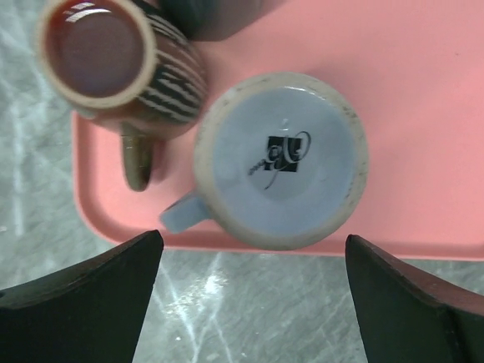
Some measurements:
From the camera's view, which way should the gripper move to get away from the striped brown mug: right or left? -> right
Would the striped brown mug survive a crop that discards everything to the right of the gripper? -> yes
